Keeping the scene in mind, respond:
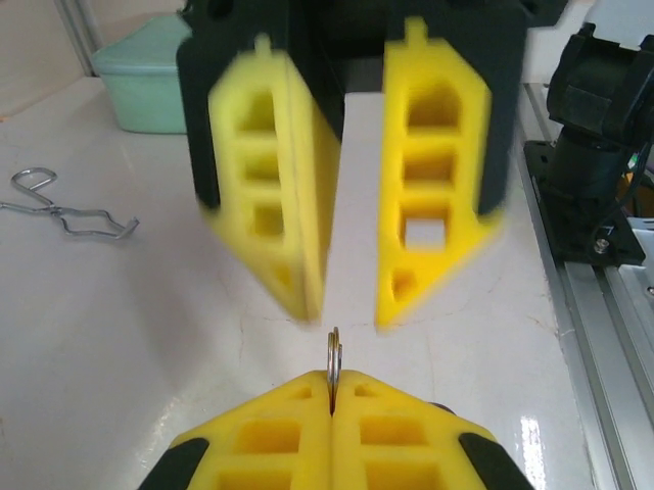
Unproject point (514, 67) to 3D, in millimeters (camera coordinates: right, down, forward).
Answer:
(34, -32, 72)

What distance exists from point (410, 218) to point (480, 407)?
0.676ft

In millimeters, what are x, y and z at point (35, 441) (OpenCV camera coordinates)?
(-175, 118, 238)

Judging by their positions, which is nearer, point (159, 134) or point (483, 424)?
point (483, 424)

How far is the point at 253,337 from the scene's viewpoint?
0.289m

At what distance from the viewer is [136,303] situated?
0.315m

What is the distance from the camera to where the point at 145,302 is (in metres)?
0.316

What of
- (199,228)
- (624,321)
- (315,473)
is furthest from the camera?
(199,228)

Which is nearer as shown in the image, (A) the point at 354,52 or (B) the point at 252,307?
(A) the point at 354,52

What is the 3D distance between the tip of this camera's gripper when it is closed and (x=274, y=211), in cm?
4.5

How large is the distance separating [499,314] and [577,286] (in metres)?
0.077

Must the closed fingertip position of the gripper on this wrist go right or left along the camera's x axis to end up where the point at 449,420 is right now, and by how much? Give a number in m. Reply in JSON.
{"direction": "right", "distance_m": 0.019}

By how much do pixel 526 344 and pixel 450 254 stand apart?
0.234m

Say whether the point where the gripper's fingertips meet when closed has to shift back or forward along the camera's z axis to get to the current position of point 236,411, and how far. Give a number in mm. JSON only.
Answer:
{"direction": "back", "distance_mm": 20}

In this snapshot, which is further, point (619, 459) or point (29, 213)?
point (29, 213)

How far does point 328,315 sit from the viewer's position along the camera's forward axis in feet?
0.988

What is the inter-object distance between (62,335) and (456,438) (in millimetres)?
318

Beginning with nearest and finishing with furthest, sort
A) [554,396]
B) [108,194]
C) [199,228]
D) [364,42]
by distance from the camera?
[364,42] → [554,396] → [199,228] → [108,194]

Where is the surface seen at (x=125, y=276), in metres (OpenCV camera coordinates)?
(-0.171, 0.027, 0.338)

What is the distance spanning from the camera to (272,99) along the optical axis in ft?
0.277

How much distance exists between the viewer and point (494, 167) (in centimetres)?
7.8

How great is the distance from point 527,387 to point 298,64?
0.251 metres

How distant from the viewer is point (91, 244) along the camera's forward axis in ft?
1.213

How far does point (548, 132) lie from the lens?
506 millimetres

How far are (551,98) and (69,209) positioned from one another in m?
0.466

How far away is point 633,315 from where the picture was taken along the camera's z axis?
29.2cm

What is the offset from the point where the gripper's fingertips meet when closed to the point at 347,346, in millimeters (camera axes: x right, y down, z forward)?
(13, 36, 187)
